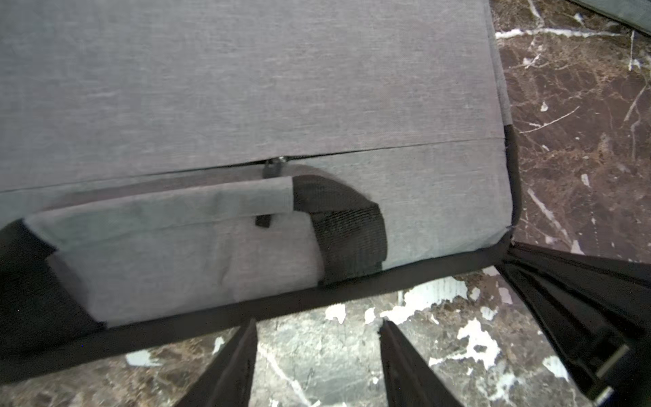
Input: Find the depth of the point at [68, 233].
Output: Approximately 10.3 centimetres.
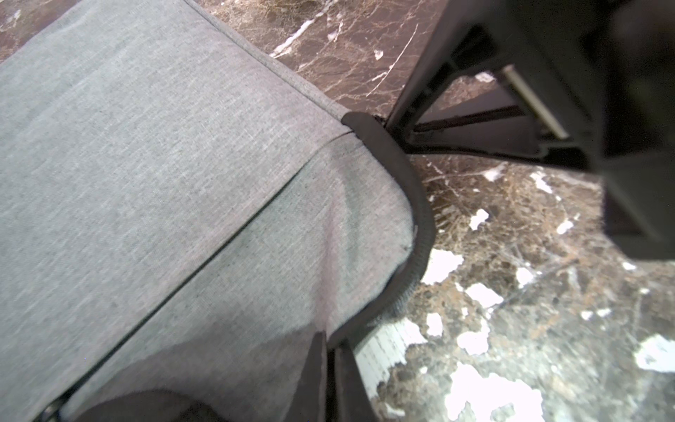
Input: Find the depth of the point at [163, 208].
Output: Approximately 11.3 centimetres.
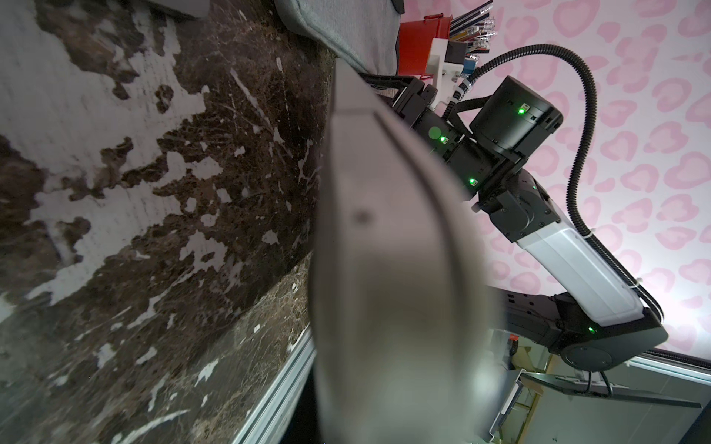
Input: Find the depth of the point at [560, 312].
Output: Approximately 38.0 centimetres.
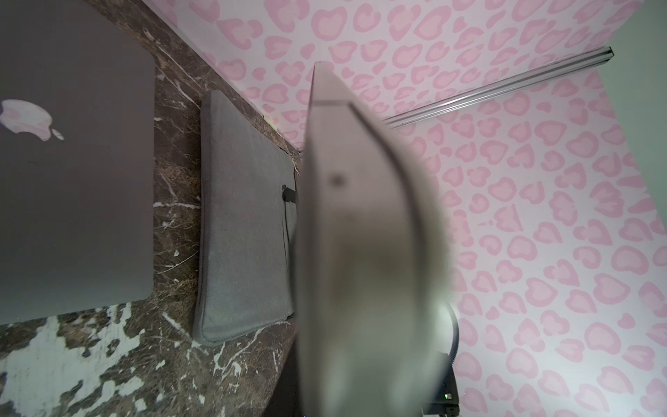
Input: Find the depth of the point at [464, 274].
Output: Approximately 70.8 centimetres.
